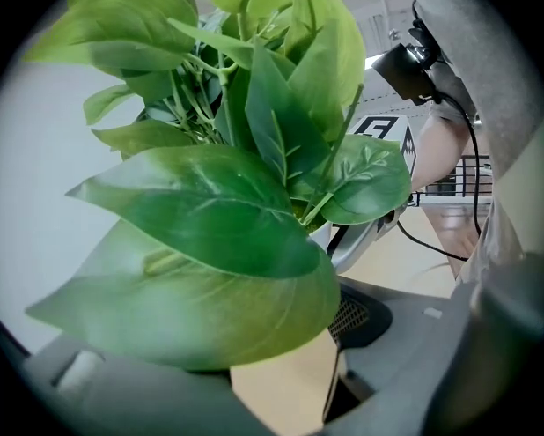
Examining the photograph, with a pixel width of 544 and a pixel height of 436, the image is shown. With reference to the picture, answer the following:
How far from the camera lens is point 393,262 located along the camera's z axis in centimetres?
27.8

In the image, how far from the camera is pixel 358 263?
1.093 feet

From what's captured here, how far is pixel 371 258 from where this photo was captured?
32.8cm

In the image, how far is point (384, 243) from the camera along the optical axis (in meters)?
0.358

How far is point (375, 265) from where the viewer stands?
11.83 inches

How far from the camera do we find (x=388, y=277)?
253 millimetres
